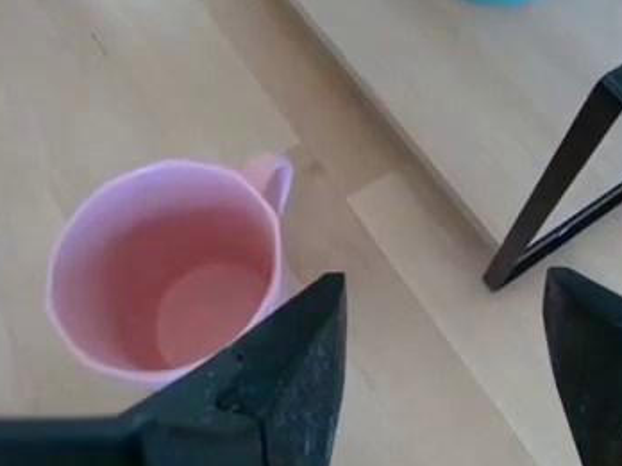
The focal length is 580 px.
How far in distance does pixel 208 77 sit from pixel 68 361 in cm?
18.8

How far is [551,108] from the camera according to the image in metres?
0.30

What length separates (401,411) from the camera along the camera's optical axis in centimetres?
29.1

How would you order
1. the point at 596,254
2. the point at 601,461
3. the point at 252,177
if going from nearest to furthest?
the point at 601,461
the point at 252,177
the point at 596,254

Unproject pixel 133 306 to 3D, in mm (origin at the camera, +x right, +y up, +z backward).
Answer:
(-83, -34, -293)

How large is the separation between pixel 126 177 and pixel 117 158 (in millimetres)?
131

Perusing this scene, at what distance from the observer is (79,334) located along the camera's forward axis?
0.769ft

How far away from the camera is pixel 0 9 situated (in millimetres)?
429

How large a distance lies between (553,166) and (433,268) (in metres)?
0.14

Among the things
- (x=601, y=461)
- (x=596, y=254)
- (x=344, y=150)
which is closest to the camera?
(x=601, y=461)

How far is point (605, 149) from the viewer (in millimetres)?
290

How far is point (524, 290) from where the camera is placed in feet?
1.01

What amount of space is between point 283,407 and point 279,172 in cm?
20.9

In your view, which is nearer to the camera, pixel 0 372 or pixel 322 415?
pixel 322 415

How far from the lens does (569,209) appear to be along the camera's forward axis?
279 mm

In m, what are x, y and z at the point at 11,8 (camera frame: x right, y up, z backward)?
(-0.205, 0.157, -0.429)

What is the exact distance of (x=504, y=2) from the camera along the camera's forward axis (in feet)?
1.10

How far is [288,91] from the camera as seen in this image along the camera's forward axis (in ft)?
1.24

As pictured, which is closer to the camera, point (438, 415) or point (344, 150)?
point (438, 415)

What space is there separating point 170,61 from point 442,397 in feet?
0.89

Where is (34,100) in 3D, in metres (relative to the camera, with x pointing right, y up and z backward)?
(-0.172, 0.084, -0.392)

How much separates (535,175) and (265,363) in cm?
25.1

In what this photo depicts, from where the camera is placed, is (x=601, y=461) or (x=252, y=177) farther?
(x=252, y=177)
